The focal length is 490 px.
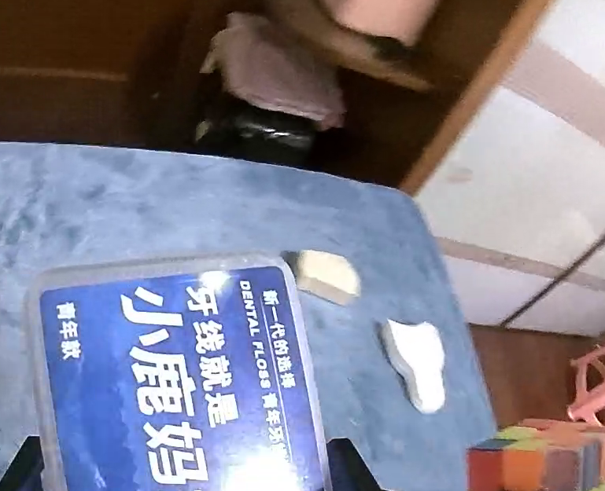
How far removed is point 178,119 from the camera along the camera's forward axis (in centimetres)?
139.9

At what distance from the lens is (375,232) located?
53.2 centimetres

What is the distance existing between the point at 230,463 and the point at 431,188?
91.9 centimetres

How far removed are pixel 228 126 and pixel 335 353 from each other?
759mm

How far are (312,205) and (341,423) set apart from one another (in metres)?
0.234

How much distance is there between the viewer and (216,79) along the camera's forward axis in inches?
46.95

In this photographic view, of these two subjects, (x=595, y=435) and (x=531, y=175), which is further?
(x=531, y=175)

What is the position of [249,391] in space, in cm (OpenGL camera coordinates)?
(-1.1, -3.1, -9.9)

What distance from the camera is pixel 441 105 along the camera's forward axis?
80.2 centimetres

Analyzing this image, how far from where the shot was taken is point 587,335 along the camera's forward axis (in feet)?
6.010

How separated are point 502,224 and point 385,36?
52.3 cm

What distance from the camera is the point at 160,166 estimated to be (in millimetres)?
466

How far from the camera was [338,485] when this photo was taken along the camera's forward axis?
0.097 metres

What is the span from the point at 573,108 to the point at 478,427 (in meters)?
0.696

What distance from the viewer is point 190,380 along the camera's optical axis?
94 mm

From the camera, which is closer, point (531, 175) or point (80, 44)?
point (531, 175)

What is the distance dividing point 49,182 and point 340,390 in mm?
320

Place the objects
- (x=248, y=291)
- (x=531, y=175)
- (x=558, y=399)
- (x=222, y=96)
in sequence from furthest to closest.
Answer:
(x=558, y=399), (x=222, y=96), (x=531, y=175), (x=248, y=291)

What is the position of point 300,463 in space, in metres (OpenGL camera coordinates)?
(0.001, -0.047, -0.098)

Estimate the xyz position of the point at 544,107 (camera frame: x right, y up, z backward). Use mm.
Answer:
(466, 270, -811)

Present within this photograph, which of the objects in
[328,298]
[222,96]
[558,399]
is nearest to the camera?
[328,298]

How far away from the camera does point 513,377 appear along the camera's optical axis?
1.489 meters

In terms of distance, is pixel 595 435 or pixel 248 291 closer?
pixel 248 291
